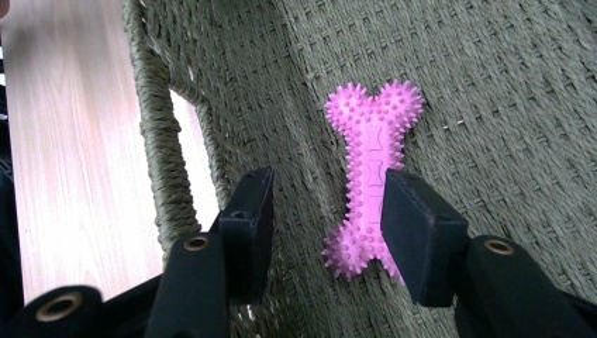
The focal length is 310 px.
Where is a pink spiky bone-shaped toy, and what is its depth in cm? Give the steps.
Pixel: (372, 120)
Endpoints: (370, 259), (375, 98)
Size in pixels = sqrt((375 - 370)^2 + (259 - 98)^2) = 161 px
Actual size: about 9.1 cm
Distance = focal length * actual size / size in pixels = 310 * 9.1 / 161 = 17.5 cm
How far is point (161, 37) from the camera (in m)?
0.14
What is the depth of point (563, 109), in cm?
17.8
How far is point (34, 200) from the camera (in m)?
0.28
